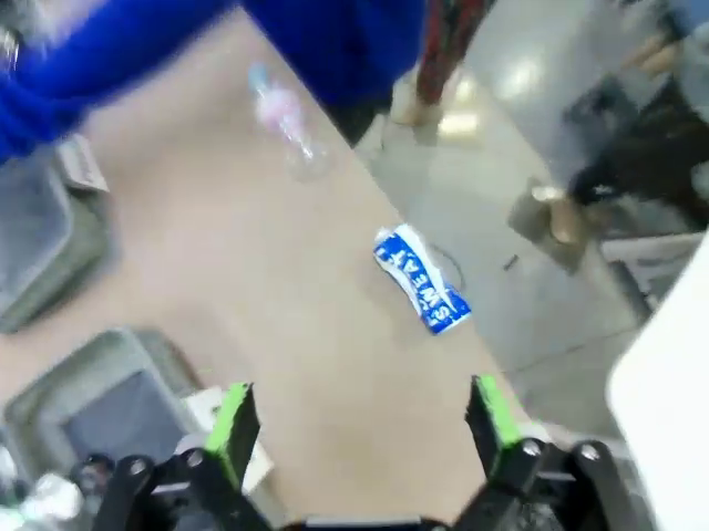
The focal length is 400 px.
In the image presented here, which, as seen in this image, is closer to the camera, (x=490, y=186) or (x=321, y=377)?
(x=321, y=377)

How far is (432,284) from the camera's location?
0.427 m

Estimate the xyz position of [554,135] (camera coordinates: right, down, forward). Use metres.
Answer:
(0.933, -0.648, 1.633)

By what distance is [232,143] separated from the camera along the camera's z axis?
48.8cm

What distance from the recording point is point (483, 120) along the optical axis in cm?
159.6

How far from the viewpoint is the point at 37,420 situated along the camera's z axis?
0.351 metres

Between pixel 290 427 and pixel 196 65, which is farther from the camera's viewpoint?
pixel 196 65

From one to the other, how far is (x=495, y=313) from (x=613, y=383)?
92.6 centimetres

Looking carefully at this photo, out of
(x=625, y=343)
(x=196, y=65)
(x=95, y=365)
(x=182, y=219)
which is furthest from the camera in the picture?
(x=625, y=343)

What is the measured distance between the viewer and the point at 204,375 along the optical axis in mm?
417

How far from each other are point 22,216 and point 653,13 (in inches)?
127.13

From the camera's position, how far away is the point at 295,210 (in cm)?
47.5

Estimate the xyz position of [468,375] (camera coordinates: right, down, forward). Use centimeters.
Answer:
(13.4, 12.1, 45.2)

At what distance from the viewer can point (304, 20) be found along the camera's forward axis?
534 millimetres

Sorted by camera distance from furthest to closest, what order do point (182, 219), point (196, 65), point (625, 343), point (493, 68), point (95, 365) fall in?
point (493, 68) > point (625, 343) > point (196, 65) > point (182, 219) > point (95, 365)

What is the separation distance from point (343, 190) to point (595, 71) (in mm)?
2205

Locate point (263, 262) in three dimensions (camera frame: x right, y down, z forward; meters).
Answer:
(-0.107, -0.013, 0.455)

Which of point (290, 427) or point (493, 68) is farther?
point (493, 68)

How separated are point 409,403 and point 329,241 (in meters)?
0.210

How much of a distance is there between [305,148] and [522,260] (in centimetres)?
122.9

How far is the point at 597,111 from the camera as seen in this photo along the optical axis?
1701 mm

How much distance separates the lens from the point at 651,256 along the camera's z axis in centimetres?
135.5

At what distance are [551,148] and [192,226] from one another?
167.0 cm
